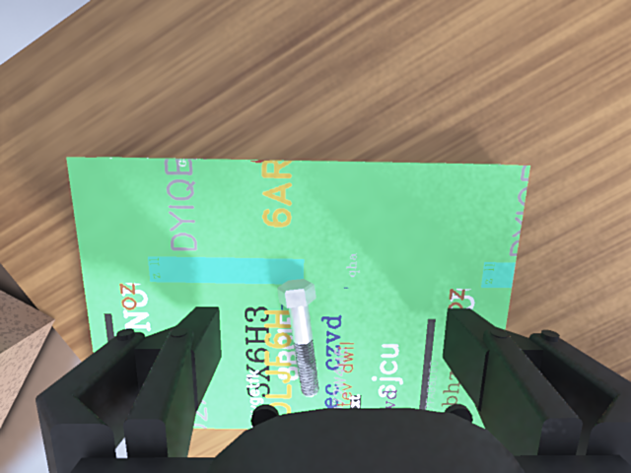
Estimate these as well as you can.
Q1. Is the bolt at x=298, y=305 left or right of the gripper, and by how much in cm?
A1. Looks like 1.3 centimeters to the left.

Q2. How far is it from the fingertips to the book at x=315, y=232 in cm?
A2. I estimate 3.8 centimeters.

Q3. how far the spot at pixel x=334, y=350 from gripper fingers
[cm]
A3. 2.3 centimeters, roughly.

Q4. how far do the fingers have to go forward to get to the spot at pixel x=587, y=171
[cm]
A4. Roughly 3.2 centimeters.

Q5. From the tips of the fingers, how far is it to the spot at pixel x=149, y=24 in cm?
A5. 13.8 centimeters, roughly.

